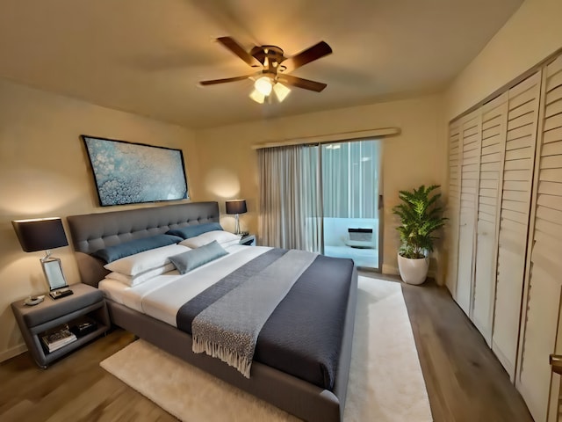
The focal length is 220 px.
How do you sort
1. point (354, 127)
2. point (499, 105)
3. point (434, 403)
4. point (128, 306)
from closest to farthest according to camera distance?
point (434, 403) < point (499, 105) < point (128, 306) < point (354, 127)

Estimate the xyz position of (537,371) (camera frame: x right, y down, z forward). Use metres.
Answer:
(1.51, 0.94, 1.31)

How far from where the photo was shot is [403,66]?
6.99ft

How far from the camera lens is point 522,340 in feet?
4.79

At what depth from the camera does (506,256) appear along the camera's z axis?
167cm

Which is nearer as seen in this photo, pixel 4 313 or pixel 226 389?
pixel 226 389

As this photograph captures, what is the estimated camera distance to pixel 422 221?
2836mm

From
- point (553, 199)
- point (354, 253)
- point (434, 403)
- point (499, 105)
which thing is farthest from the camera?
point (354, 253)

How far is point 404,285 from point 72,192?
4256 millimetres

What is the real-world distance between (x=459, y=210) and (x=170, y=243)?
3520 mm

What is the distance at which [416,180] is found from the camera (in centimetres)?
312

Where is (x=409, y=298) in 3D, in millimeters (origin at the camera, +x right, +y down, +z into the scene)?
(1569, 1066, 2717)

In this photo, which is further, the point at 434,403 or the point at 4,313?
the point at 4,313

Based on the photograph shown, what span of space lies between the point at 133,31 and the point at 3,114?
1699mm

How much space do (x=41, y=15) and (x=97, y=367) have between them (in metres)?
2.57

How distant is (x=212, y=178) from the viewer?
14.1 ft

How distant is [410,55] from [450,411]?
267cm

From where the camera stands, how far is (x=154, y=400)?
5.09 feet

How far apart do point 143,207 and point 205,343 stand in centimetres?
236

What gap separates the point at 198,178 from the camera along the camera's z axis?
4.32 meters

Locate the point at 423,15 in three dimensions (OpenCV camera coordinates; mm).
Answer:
(930, -1274, 1452)

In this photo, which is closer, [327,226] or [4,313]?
[4,313]

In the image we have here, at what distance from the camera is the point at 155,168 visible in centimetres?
338
